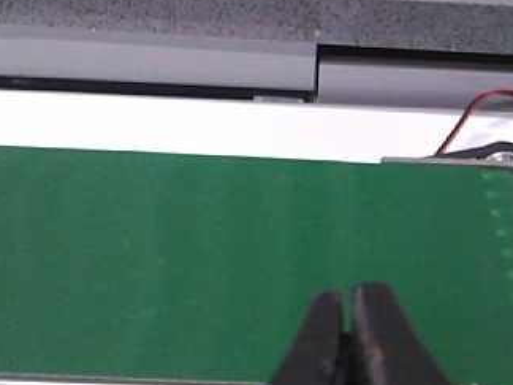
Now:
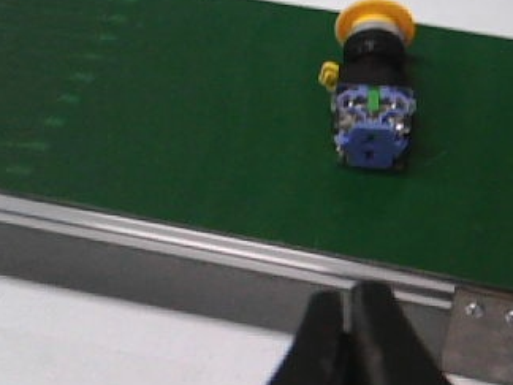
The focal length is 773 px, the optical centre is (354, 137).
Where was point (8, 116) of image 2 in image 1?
out of view
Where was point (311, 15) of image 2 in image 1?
[132, 161]
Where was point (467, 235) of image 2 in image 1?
hidden
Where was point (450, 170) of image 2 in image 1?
[284, 283]
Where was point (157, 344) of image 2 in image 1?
out of view
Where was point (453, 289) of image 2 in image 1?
out of view
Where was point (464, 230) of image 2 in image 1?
hidden
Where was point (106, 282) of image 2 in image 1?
out of view
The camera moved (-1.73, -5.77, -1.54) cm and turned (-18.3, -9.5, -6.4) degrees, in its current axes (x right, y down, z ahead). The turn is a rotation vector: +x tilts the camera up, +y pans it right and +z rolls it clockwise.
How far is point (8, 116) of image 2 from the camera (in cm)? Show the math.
In image 1: out of view, so can't triangulate
Estimated depth ≈ 34.7 cm
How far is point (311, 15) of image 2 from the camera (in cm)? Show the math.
In image 1: (132, 161)
Lens distortion: small
With the camera's turn undone = (132, 161) rotated by (18.3, 9.5, 6.4) degrees = (272, -107)
Parallax in y = -107 - 15 = -122 px
Pixels from centre = -107 - 137 = -244 px
Depth = (focal length * move down - pixels from centre * move ahead) / parallax = (773 * (-5.77) - (-244) * (-1.54)) / (-122) = (-4460.21 - 375.76) / (-122) = -4835.97 / (-122) = 39.6 cm
